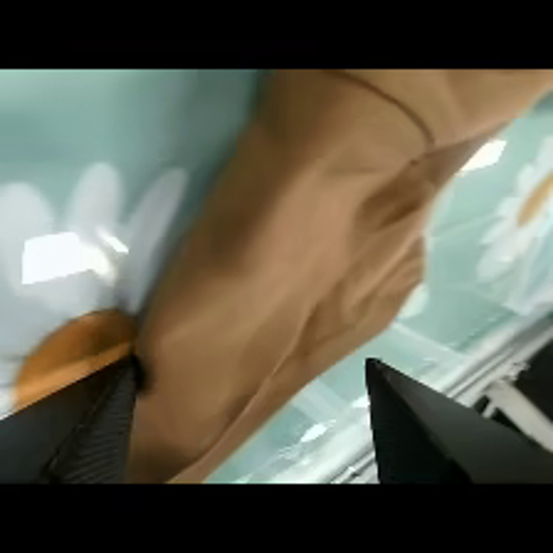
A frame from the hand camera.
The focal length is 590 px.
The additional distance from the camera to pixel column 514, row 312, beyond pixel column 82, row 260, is 0.329 metres.
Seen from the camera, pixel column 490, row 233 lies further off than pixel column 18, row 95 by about 0.225 metres.
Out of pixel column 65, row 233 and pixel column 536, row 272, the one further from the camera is pixel column 536, row 272.
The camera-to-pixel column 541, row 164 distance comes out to 0.341 metres.
